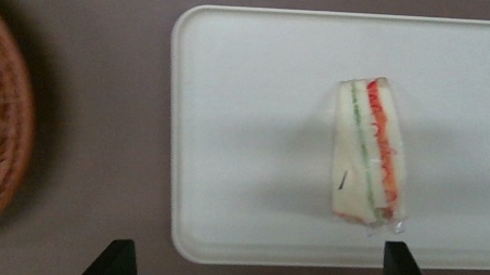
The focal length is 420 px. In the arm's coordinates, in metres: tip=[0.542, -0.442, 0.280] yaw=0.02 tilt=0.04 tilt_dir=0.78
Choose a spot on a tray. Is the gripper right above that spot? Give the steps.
Tray: at (247, 117)
Going straight down, the gripper lands at: (273, 126)
Error right in the picture ≈ -0.026 m
Error up in the picture ≈ 0.011 m
Picture right, in the arm's axes = (cos(yaw), sin(yaw)) = (cos(0.02), sin(0.02)) = (1.000, 0.020)
Picture up, in the arm's axes = (-sin(yaw), cos(yaw)) = (-0.020, 1.000)
Move = error right * picture right + error up * picture up = -0.026 * (1.000, 0.020) + 0.011 * (-0.020, 1.000) = (-0.026, 0.010) m
Goal = tip + move = (0.542, -0.442) + (-0.026, 0.010) = (0.516, -0.432) m
Distance to move = sqrt((-0.026)^2 + 0.010^2) = 0.028 m
Lined up (within 0.02 m)? 0.028 >= 0.02, so no
